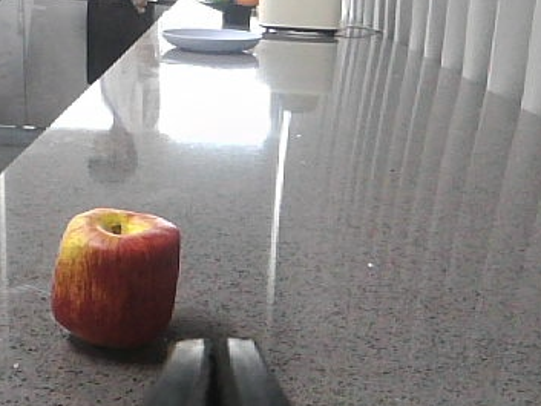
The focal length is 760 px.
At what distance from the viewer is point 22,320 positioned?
417 mm

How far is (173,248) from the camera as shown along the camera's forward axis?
1.289 ft

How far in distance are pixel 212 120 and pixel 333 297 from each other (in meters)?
0.511

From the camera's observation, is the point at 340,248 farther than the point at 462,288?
Yes

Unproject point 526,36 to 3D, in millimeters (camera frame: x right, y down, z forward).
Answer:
(404, -266, 1245)

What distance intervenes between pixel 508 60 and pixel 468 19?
0.631 ft

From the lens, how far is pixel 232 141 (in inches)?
34.07

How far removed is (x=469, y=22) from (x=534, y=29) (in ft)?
0.885

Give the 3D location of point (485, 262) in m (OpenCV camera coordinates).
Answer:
(0.157, 0.044, 0.574)

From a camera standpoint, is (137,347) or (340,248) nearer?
(137,347)

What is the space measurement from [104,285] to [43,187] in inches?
12.26

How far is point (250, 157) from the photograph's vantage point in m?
0.807

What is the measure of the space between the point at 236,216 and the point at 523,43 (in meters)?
0.807

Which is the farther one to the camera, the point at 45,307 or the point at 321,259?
the point at 321,259

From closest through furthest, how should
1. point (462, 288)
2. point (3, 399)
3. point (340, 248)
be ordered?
point (3, 399), point (462, 288), point (340, 248)

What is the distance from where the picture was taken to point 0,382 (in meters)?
0.358

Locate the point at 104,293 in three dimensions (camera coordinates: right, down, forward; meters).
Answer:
(-0.083, 0.045, 0.373)

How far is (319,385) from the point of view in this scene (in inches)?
15.23

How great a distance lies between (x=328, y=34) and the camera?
208.4 centimetres

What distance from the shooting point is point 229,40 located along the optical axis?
1618 millimetres

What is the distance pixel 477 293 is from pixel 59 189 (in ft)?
1.181

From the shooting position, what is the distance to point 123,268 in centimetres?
37.1

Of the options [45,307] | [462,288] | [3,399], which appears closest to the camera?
[3,399]
